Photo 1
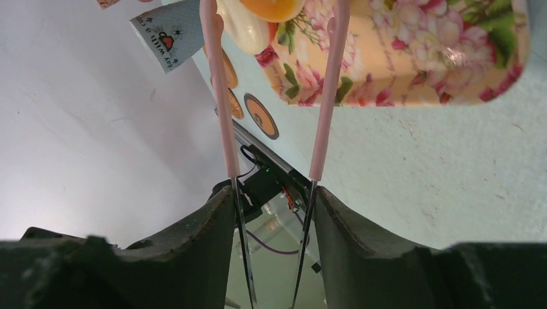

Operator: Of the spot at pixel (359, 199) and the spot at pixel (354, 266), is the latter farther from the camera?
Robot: No.
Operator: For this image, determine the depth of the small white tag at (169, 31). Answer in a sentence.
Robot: I'd say 31.3 cm.
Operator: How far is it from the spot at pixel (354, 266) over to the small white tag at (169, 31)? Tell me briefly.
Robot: Approximately 32.8 cm.
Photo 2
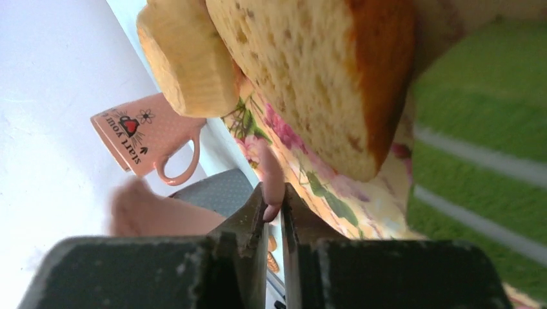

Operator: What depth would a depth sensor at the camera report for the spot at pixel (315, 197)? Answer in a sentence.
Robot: I'd estimate 16.1 cm.
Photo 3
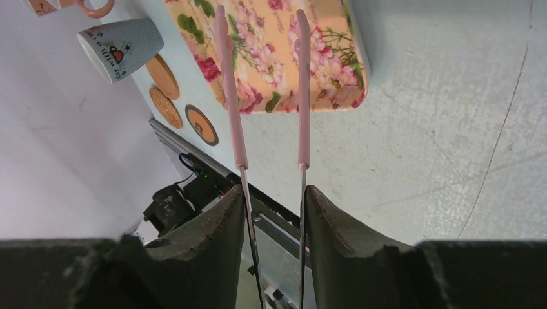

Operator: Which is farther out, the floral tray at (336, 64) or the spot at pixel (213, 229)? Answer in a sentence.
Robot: The floral tray at (336, 64) is the farther one.
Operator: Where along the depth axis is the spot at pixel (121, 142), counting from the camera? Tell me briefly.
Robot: 75.2 cm.
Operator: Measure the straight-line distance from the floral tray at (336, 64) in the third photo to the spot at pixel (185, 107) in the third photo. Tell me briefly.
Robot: Roughly 35.7 cm in a straight line.
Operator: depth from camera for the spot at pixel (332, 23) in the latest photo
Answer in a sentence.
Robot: I'd say 17.8 cm.
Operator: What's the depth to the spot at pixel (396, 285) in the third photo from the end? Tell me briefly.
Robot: About 5.1 cm.
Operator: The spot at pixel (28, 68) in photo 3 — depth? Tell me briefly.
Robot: Close to 56.0 cm.
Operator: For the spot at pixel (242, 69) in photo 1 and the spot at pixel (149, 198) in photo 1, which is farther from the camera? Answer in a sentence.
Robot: The spot at pixel (149, 198) in photo 1 is more distant.
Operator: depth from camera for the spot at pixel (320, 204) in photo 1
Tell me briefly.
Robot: About 11.8 cm.
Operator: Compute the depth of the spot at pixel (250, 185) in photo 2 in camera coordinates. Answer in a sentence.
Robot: That's 28.6 cm.
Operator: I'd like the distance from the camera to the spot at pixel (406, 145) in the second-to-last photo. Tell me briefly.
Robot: Depth: 8.0 cm.
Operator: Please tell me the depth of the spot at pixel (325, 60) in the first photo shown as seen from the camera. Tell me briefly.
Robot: Around 19.9 cm.
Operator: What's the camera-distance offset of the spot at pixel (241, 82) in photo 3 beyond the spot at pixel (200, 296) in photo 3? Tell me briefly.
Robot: Something like 23.8 cm.
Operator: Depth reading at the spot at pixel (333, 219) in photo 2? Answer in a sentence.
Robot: I'd say 15.5 cm.
